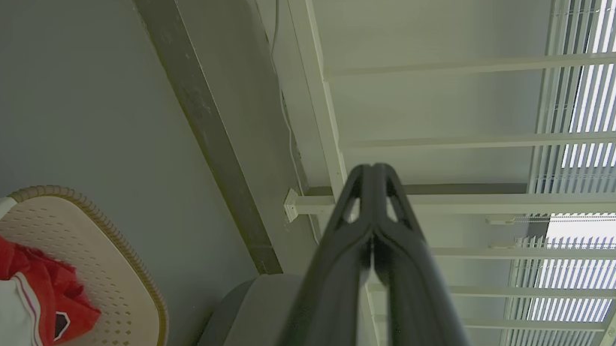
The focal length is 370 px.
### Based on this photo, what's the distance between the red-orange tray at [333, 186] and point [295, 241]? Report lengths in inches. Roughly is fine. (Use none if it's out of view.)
none

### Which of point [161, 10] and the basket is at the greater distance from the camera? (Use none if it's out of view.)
Point [161, 10].

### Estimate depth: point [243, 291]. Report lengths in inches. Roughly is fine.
31 inches.

